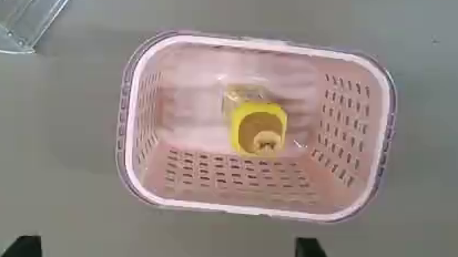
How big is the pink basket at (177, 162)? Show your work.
Actual size: about 29.7 cm
Edges: (120, 114), (389, 140)
Size in pixels = sqrt((389 - 120)^2 + (140 - 114)^2) = 270 px
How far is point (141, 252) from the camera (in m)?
0.686
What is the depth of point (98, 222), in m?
0.675
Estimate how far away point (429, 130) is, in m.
0.656
